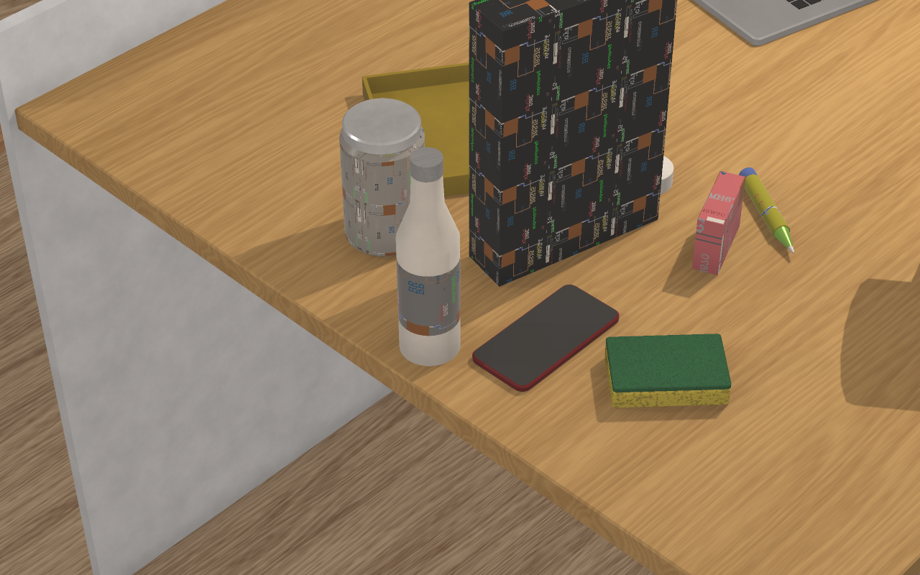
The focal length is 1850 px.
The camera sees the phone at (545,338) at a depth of 1.81 m.
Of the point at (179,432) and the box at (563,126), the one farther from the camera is the point at (179,432).
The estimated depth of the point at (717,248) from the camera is 1.87 m.
